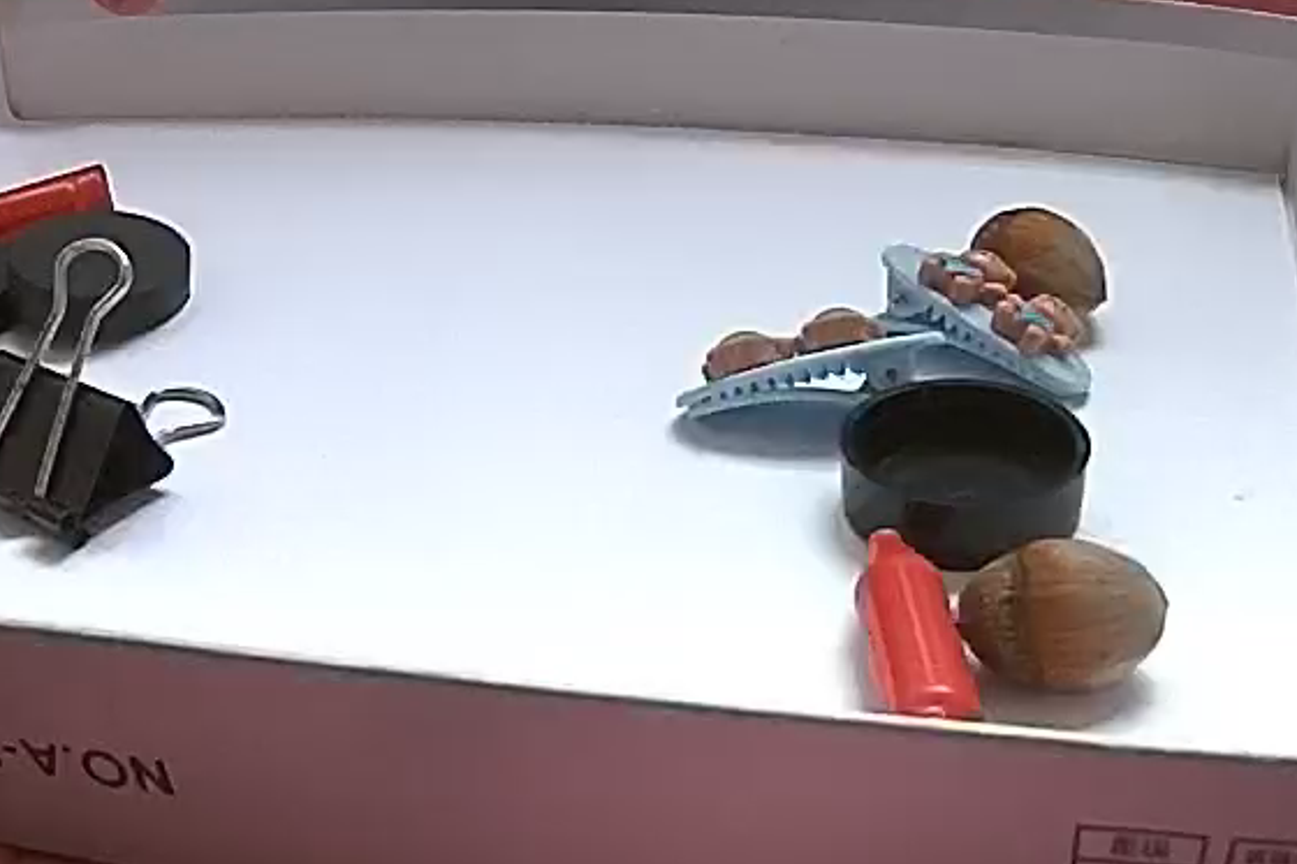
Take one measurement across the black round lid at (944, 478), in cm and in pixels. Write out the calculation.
Actual size ~ 3.2 cm
Opposite edges: (841, 478), (1085, 478)
Size in pixels = 1085 - 841 = 244 px
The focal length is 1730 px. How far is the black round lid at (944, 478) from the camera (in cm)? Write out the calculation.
Distance from the camera = focal length * actual size / size in pixels = 1730 * 3.2 / 244 = 22.7 cm
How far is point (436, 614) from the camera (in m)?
0.22
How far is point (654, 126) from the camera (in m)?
0.35
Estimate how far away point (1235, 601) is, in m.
0.22
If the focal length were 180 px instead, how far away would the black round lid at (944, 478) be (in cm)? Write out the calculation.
Distance from the camera = focal length * actual size / size in pixels = 180 * 3.2 / 244 = 2.4 cm
